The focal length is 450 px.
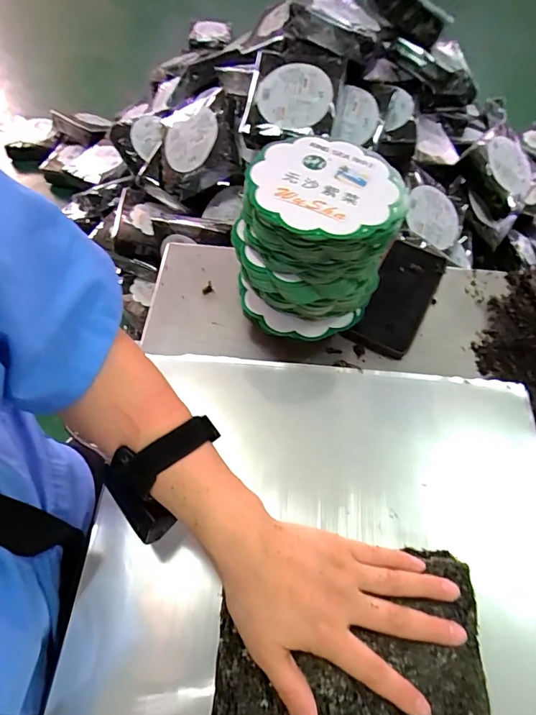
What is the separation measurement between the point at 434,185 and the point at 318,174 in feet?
2.401

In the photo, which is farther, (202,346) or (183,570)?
(183,570)

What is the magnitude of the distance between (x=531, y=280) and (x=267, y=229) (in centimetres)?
31.3

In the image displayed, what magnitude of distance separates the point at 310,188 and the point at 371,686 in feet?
1.240

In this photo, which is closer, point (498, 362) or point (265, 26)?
point (498, 362)

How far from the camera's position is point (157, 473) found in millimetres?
304

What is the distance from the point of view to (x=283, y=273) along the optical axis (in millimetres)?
406

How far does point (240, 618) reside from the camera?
290 mm

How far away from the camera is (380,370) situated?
1.605 feet

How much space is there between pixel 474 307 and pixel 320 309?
230mm

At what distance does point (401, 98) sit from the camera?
3.064ft

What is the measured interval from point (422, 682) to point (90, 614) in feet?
0.940

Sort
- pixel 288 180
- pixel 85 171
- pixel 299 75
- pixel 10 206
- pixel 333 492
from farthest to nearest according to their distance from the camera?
pixel 85 171
pixel 299 75
pixel 333 492
pixel 288 180
pixel 10 206

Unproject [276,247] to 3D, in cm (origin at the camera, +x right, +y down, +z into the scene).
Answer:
(0.7, -9.7, 39.5)

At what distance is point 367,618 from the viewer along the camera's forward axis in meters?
0.305

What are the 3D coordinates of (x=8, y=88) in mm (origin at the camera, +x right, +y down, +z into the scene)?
(-1092, -1135, 1878)

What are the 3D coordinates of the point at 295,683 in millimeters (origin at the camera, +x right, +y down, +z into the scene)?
(18, 209, 286)

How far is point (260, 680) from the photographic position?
0.297 meters

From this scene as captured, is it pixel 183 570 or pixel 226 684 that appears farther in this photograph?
pixel 183 570

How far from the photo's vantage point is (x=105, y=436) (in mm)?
312

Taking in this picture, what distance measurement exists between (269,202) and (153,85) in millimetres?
1368

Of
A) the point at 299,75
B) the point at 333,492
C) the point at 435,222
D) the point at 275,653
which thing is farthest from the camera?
the point at 435,222

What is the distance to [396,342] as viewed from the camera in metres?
0.502
